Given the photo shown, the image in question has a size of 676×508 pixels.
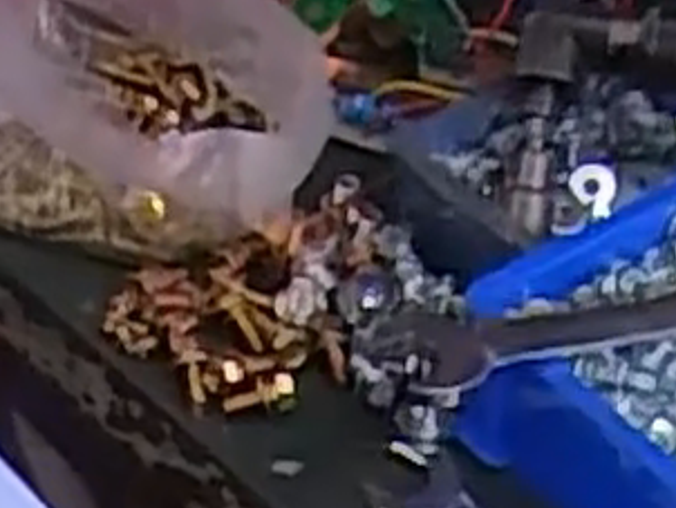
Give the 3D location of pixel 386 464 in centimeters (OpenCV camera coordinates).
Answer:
(1.6, 6.9, 53.1)

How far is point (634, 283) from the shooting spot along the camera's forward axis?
0.538 meters

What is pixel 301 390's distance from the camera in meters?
0.555

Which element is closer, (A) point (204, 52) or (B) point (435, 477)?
(B) point (435, 477)

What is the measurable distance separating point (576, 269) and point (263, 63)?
0.177 metres

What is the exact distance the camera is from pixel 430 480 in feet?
1.721

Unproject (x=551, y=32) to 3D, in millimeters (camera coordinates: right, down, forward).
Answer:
(78, -81, 597)

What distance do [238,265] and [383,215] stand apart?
0.056 meters

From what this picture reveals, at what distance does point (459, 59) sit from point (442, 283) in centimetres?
12.7

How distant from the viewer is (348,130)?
64.2 centimetres

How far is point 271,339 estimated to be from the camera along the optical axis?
564 mm

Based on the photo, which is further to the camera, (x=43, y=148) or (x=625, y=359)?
(x=43, y=148)

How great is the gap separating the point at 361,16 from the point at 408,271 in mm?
147

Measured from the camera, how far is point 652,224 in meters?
0.551

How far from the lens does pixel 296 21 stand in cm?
64.4

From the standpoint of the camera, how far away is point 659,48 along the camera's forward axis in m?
0.582

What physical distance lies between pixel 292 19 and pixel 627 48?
0.133 m

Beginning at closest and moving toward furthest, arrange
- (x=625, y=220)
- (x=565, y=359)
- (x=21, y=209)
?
(x=565, y=359)
(x=625, y=220)
(x=21, y=209)

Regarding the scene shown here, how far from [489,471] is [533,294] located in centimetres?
6.0

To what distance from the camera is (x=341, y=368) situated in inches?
21.90

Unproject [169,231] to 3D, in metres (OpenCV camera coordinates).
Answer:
(-0.062, -0.008, 0.591)

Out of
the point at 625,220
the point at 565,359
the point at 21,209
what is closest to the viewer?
the point at 565,359

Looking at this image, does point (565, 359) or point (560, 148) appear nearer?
point (565, 359)
